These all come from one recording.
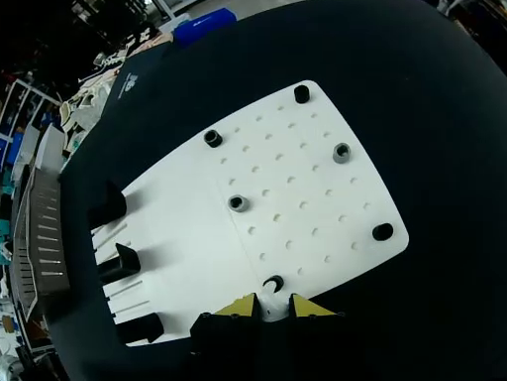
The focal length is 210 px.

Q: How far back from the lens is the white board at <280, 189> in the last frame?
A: ~14.6 cm
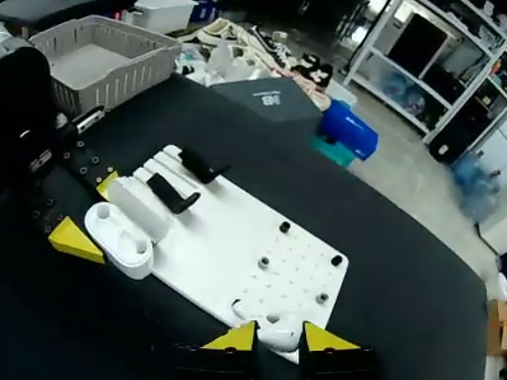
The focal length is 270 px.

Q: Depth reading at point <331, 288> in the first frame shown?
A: ~12.2 cm
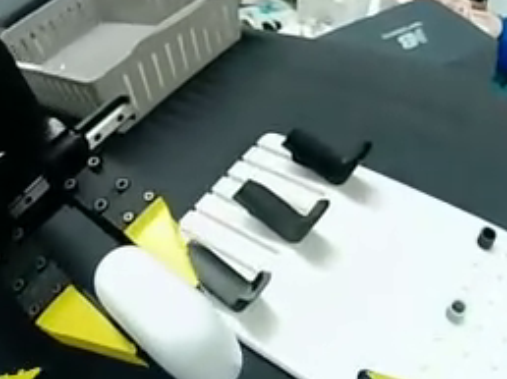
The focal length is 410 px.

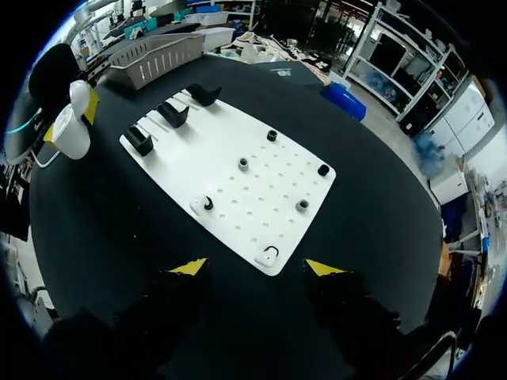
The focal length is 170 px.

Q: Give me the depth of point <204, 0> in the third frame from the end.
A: ~269.8 cm
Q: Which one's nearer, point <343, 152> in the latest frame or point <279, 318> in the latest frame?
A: point <279, 318> in the latest frame
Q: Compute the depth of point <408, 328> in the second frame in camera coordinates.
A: ~29.9 cm
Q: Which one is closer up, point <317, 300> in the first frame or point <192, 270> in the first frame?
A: point <317, 300> in the first frame
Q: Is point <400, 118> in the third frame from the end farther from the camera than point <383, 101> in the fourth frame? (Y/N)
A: Y
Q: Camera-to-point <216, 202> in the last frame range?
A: ~17.3 cm
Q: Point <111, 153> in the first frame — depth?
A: ~23.6 cm
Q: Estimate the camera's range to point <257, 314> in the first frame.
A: ~11.0 cm
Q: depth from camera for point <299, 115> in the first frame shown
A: ~15.6 cm
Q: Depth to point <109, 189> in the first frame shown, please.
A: ~15.6 cm
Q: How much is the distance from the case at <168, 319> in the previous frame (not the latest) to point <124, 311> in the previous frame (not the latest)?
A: ~1.5 cm
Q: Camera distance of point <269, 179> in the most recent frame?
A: ~19.0 cm
